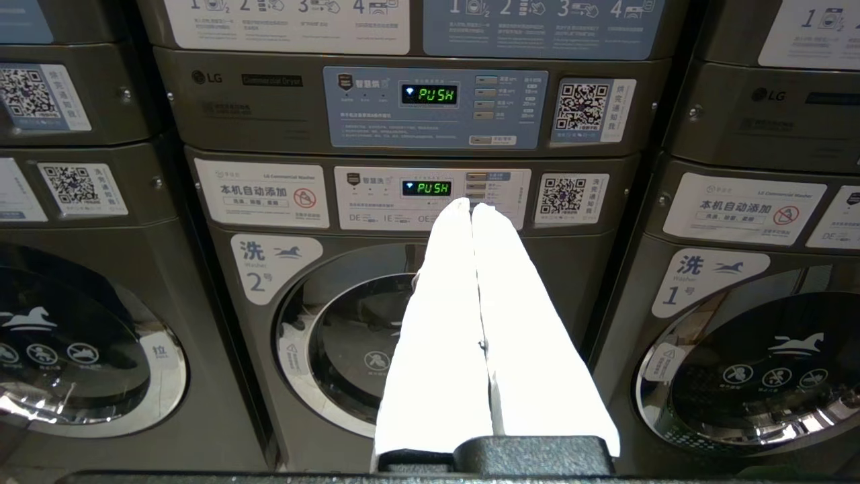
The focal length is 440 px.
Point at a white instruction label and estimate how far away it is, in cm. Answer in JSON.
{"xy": [727, 209], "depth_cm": 64.8}
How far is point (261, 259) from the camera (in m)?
0.722
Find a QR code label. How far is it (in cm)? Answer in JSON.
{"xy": [572, 192], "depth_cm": 66.2}
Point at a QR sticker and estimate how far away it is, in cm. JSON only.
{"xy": [578, 116], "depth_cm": 59.2}
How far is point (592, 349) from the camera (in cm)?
90.5
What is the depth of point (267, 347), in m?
0.849
